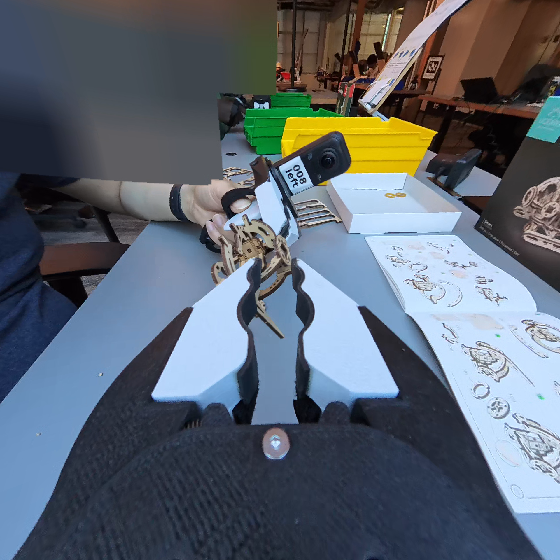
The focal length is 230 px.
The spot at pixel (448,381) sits 7.4in from the camera.
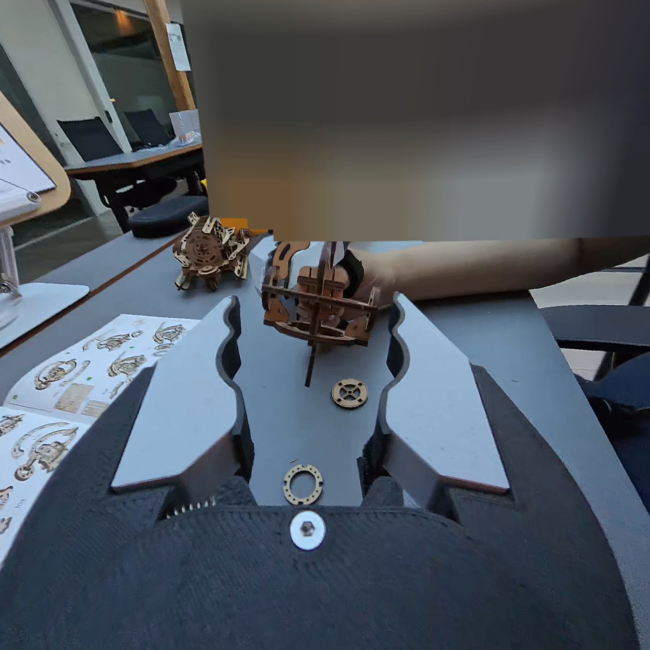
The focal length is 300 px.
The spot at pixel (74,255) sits 112.6in from the camera.
